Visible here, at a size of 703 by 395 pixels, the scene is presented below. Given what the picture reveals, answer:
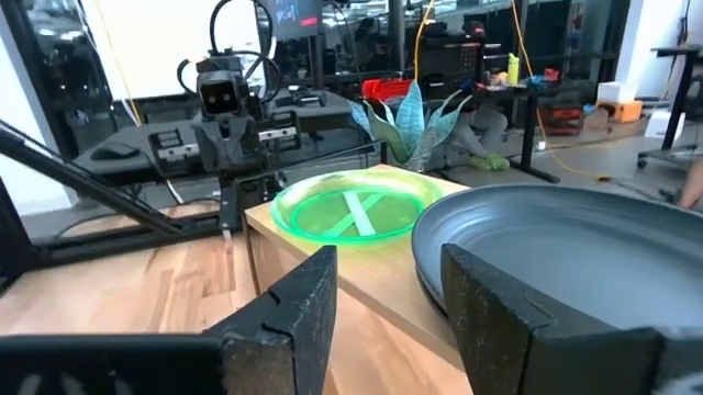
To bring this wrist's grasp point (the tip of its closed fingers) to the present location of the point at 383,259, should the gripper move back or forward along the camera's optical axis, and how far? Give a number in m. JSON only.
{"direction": "forward", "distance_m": 0.149}

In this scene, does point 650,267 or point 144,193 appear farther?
point 144,193

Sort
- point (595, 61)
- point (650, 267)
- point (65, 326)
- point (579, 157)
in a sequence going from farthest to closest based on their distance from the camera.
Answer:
point (595, 61) > point (579, 157) > point (65, 326) > point (650, 267)

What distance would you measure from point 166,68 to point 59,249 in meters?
2.528

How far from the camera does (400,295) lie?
0.221 m

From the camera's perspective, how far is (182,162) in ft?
1.486

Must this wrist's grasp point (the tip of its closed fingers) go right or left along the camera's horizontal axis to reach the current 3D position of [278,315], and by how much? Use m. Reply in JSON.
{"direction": "left", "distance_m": 0.025}

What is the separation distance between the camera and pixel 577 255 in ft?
0.758

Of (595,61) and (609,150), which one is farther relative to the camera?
(595,61)

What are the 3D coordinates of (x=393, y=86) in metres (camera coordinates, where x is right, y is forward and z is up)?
(0.244, 2.547, 0.800)

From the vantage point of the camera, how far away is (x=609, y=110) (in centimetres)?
411.0

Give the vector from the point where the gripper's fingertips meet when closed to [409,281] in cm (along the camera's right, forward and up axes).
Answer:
(2.2, 12.4, -3.6)

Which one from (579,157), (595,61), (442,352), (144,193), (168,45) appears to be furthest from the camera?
(595,61)

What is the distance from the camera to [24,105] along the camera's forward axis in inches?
105.28

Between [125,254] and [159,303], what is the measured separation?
0.599 feet

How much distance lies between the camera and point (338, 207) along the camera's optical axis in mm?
352

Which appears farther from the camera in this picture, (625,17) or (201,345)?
(625,17)

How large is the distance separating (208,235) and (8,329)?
0.268 m

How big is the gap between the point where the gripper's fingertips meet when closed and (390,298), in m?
0.118

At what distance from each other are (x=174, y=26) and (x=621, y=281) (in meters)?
3.103

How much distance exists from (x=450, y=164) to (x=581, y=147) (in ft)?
4.770

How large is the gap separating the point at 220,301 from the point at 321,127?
1.992ft

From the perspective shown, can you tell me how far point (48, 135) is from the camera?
2816 mm

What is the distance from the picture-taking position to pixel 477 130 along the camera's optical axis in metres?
3.239

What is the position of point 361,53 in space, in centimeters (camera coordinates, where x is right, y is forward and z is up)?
(2.2, 335.1, 136.4)

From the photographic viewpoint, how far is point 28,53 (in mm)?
2645

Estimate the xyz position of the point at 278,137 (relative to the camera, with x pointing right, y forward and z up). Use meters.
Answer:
(-0.109, 0.480, 0.081)
